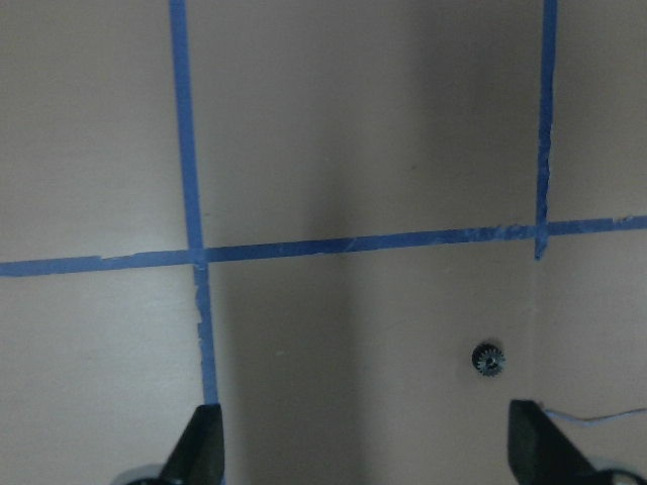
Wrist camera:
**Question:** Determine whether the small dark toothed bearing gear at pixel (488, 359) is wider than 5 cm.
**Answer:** Nope.

